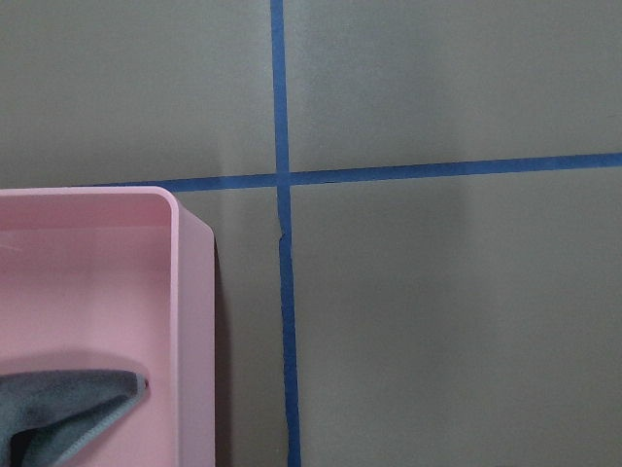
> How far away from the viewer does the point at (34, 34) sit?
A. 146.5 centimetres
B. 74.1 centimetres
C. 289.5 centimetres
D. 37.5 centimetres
D. 37.5 centimetres
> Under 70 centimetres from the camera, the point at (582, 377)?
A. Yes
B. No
A. Yes
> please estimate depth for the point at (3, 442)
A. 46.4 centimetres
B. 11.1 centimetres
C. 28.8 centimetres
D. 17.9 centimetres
C. 28.8 centimetres
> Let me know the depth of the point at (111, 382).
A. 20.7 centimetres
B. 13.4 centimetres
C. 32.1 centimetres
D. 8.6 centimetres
C. 32.1 centimetres
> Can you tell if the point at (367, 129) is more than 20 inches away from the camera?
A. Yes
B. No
B. No
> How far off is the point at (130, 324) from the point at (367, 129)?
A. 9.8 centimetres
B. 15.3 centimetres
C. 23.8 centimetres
C. 23.8 centimetres
